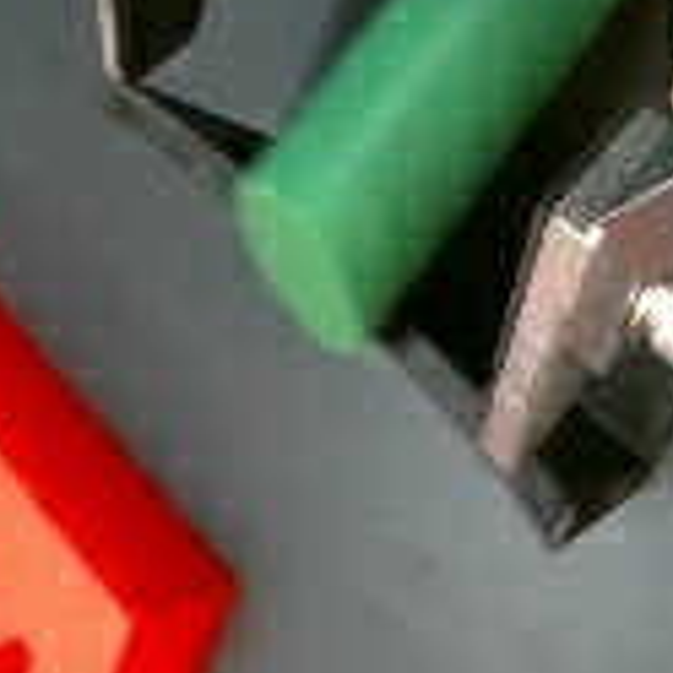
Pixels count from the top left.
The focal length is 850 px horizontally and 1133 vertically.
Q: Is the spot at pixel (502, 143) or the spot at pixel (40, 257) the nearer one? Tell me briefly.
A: The spot at pixel (502, 143), I think.
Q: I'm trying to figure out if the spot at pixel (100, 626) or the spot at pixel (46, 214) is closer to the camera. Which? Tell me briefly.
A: The spot at pixel (100, 626) is nearer.
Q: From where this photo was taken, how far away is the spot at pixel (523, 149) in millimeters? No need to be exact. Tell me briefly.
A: Its depth is about 213 mm.
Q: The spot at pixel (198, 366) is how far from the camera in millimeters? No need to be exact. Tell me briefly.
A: About 269 mm.
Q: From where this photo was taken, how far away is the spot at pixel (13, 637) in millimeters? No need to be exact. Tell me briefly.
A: 256 mm.
